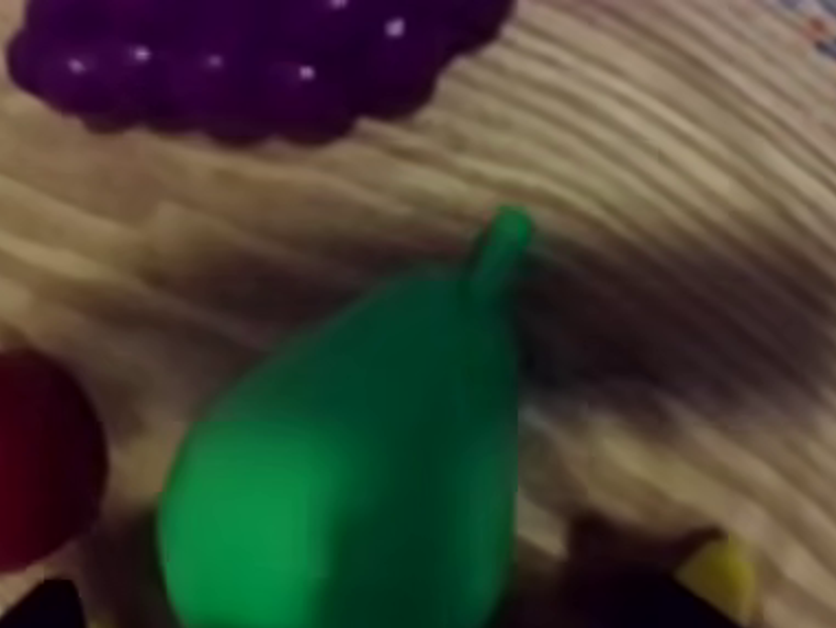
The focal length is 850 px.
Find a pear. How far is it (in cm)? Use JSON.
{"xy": [334, 508], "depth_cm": 13.7}
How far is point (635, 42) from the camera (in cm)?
16.6
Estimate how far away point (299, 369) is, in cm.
14.7
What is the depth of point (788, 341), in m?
0.168
